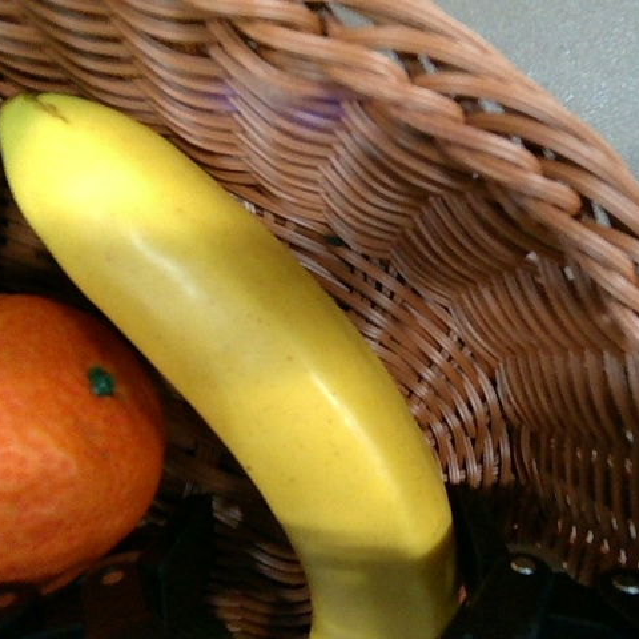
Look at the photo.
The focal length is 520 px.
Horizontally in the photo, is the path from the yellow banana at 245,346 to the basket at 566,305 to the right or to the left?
right
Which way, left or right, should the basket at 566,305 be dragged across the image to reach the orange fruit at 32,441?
left
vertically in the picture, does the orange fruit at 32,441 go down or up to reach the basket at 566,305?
up
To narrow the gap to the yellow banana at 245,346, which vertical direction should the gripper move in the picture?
up
